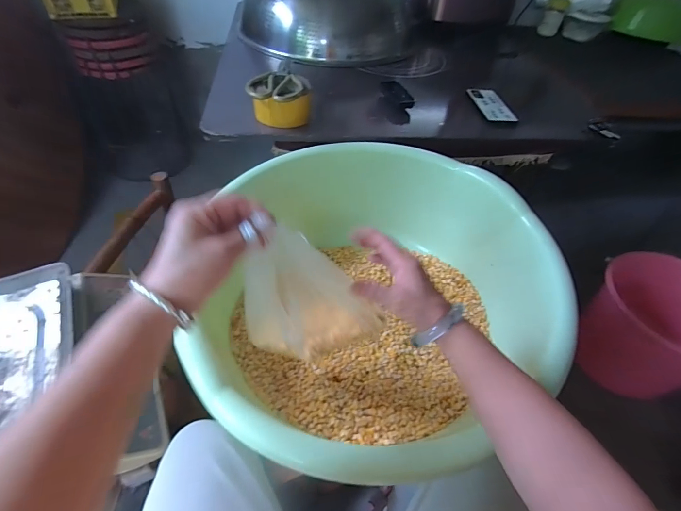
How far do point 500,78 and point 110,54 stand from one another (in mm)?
1639

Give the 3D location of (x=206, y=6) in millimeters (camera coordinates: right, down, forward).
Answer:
(-542, -1007, 1422)

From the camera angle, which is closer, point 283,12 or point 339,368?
point 339,368

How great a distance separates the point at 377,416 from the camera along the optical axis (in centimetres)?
51.4

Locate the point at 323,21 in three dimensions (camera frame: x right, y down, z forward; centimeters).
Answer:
(-4.7, -67.4, 101.4)

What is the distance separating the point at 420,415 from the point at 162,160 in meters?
1.598

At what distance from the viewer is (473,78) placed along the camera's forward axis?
53.73 inches

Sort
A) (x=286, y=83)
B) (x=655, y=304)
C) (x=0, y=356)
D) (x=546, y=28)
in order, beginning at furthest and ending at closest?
1. (x=546, y=28)
2. (x=655, y=304)
3. (x=286, y=83)
4. (x=0, y=356)

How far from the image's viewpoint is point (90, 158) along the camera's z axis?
1.434 meters

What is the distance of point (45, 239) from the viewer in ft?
3.578

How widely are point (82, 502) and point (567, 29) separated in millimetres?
1873

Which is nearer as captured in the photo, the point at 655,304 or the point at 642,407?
the point at 642,407

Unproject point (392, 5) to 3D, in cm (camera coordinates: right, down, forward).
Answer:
(16.0, -76.0, 106.7)

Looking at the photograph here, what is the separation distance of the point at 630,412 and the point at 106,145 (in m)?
2.046

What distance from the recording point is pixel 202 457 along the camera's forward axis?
0.457 metres

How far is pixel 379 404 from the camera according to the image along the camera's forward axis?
0.531 m

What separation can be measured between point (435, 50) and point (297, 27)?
1.857ft

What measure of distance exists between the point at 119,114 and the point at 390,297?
159.1 cm

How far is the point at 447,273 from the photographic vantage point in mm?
747

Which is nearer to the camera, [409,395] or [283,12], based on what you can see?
[409,395]

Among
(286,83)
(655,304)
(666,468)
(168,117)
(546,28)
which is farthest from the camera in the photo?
(168,117)

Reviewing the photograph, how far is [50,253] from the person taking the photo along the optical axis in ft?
3.640

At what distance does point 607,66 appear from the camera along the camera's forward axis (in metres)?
1.403
